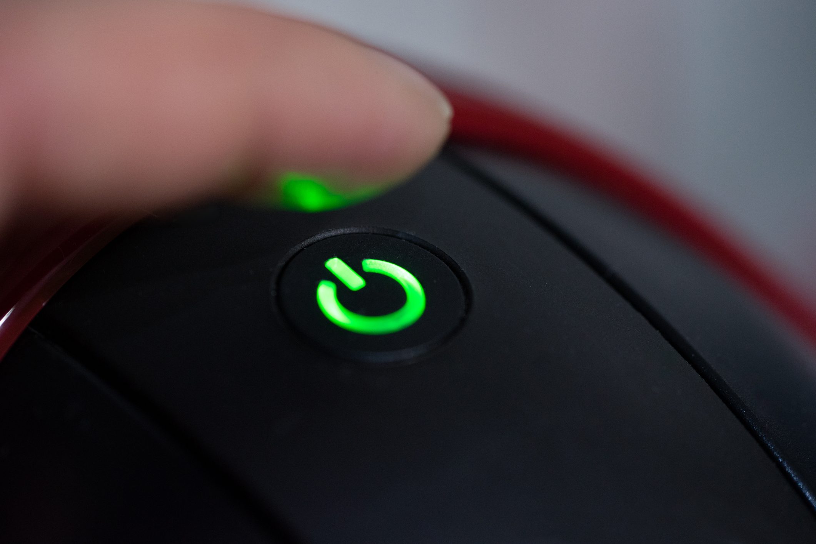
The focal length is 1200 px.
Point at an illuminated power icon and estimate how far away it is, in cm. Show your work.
Location: (358, 284)
Edge pixels: (317, 291), (424, 305)
Span in the image = √((424 − 317)² + (305 − 291)²) = 108 px
Actual span ≈ 1.0 cm
Depth = focal length × actual span / span in the image = 1200 × 1.0 / 108 = 11.1 cm
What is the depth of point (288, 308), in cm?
11.0
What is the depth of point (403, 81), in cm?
13.4
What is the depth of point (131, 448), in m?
0.101
